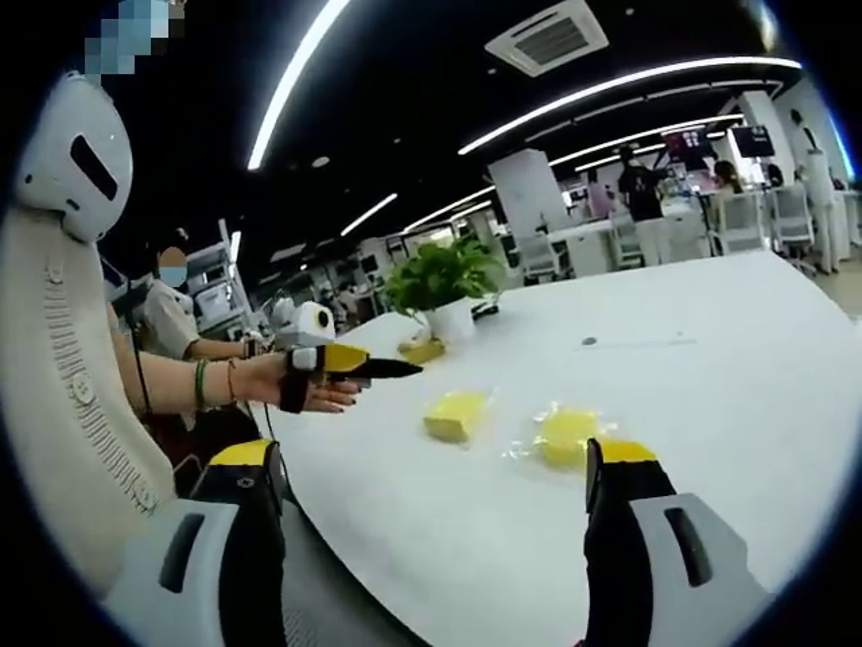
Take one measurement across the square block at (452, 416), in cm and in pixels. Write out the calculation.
Physical size ≈ 9.7 cm
Edges: (439, 440), (468, 392)
Size in the image = √((468 - 439)² + (440 - 392)²) = 56 px
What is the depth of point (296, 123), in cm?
218.4
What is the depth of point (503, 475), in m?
0.324
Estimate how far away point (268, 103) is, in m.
1.400
